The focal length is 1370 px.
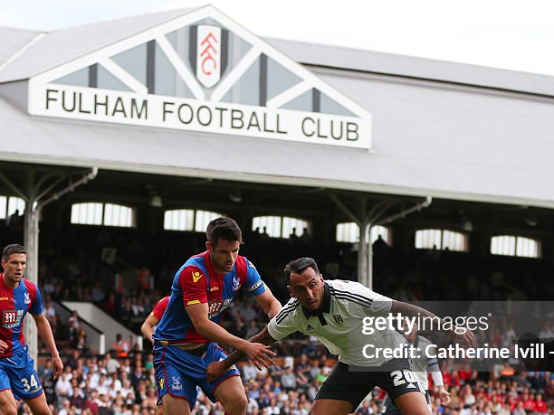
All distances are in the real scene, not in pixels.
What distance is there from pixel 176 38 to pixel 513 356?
12510 millimetres

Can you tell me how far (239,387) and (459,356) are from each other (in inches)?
729

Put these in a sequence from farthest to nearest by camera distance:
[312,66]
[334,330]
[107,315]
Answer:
[312,66], [107,315], [334,330]

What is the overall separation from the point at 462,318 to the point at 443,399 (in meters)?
1.96

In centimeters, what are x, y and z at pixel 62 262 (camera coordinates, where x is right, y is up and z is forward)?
(-593, -153, 3780)

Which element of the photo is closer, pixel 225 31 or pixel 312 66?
pixel 225 31

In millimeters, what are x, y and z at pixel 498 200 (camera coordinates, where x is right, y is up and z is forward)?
(5617, 183, 34842)

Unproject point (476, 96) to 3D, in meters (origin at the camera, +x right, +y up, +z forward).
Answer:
(6.72, 3.75, 46.30)

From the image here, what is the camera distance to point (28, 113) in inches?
1277

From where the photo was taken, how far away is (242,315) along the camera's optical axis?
3756cm

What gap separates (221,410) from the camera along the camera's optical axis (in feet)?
104

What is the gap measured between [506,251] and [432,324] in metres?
36.8

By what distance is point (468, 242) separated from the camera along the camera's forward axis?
46.2 meters

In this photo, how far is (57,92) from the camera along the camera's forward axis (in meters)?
32.9

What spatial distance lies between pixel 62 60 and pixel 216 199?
896cm

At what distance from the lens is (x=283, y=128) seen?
117 feet

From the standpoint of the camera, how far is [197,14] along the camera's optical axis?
34.9 meters

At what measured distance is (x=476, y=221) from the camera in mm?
45565

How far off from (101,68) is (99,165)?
13.3ft

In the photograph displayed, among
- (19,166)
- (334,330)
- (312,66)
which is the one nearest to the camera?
(334,330)

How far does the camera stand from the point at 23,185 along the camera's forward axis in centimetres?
3368

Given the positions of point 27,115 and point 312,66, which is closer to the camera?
point 27,115

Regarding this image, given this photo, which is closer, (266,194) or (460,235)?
(266,194)
